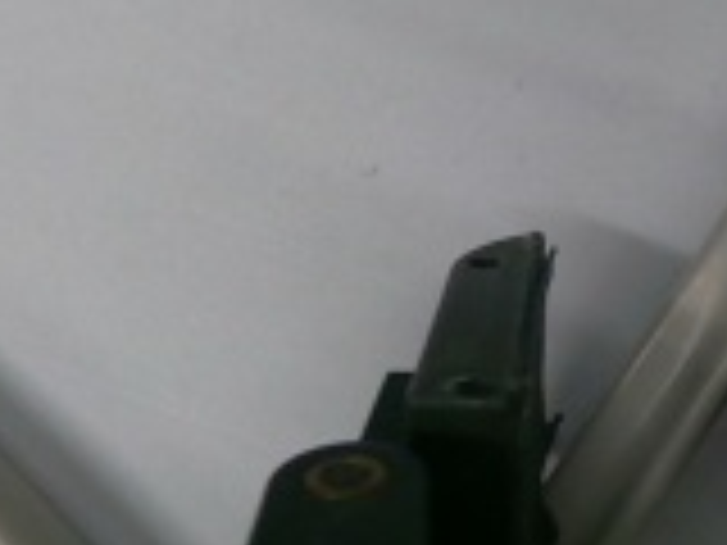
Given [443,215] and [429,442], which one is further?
[443,215]

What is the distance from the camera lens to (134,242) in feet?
0.345

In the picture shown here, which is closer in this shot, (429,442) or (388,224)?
(429,442)

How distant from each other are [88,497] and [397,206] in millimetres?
40

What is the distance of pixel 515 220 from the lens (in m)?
0.096

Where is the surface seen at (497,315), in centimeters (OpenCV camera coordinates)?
(1.1, 0.3, 7.6)

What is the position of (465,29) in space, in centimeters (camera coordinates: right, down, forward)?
(1.1, -2.5, 10.2)

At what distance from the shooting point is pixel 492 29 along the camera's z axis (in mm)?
102

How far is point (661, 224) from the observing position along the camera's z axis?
0.304 feet

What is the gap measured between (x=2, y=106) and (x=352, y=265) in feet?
0.138

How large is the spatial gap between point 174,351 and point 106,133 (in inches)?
0.95

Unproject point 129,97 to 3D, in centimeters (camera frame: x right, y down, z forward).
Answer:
(-2.4, -1.9, 11.1)

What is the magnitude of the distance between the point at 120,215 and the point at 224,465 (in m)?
0.027

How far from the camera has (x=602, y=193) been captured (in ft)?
0.311

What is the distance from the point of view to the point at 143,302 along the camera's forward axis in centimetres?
10.4

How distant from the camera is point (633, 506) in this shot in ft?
0.271

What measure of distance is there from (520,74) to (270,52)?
0.027 m

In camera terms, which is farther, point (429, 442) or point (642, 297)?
point (642, 297)

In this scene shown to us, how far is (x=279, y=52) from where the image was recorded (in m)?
0.108

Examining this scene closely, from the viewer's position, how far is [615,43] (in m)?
0.101

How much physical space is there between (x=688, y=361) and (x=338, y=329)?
0.034m
